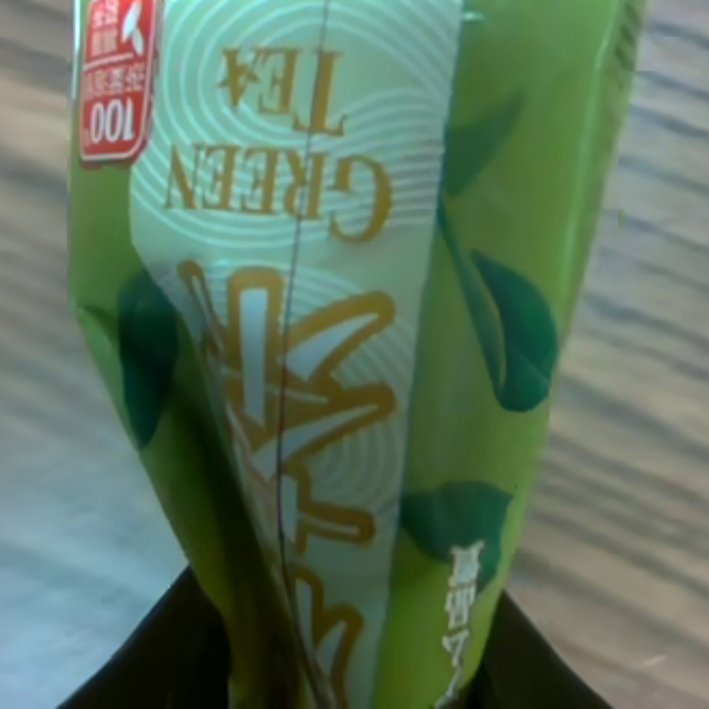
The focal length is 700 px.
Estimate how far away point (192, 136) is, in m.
0.062
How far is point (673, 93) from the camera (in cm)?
11.2
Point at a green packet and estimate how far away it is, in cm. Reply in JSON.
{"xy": [354, 87], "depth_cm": 5.8}
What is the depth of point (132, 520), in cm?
11.9
